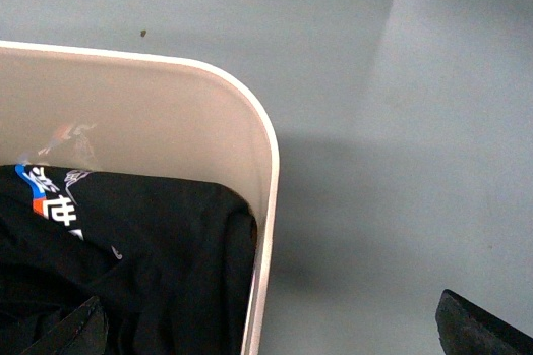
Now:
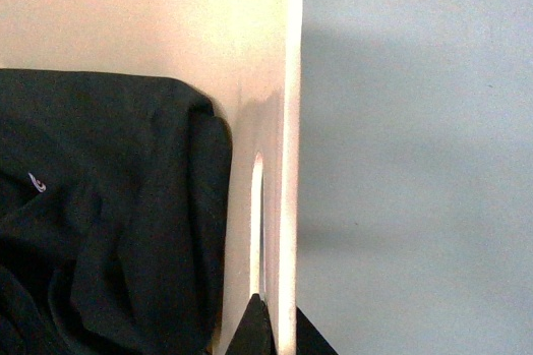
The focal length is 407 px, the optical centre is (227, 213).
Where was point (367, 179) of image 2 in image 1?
[391, 328]
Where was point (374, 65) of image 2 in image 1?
[395, 223]
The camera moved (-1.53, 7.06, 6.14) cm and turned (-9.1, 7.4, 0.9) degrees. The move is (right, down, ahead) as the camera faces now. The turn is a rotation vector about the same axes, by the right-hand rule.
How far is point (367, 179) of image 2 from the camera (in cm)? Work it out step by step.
In image 1: (391, 328)
Lens distortion: small
Without the rotation = (391, 328) rotated by (9.1, -7.4, -0.9) degrees = (330, 255)
Disparity in y = 255 − 179 = 76 px
Pixels from centre = 255 − 213 = 42 px
Depth = (focal length × move down − pixels from centre × move ahead) / disparity = (407 × 7.06 − 42 × 6.14) / 76 = (2873.42 − 257.88) / 76 = 2615.54 / 76 = 34.4 cm
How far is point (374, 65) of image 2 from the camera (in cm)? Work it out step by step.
In image 1: (395, 223)
Lens distortion: small
Without the rotation = (395, 223) rotated by (9.1, -7.4, -0.9) degrees = (337, 157)
Disparity in y = 157 − 65 = 92 px
Pixels from centre = 157 − 213 = -56 px
Depth = (focal length × move down − pixels from centre × move ahead) / disparity = (407 × 7.06 − (-56) × 6.14) / 92 = (2873.42 − (-343.84)) / 92 = 3217.26 / 92 = 35.0 cm
